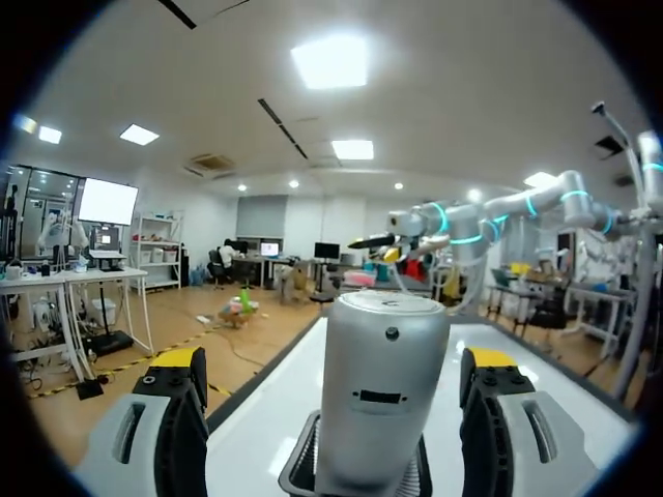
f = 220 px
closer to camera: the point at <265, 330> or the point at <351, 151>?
point at <265, 330>
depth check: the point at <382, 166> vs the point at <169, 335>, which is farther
point at <382, 166>
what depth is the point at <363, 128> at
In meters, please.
2.58
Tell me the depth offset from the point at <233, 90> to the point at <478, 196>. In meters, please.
2.51
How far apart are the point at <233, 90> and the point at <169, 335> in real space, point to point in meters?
2.72
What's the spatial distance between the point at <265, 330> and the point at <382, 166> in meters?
3.31
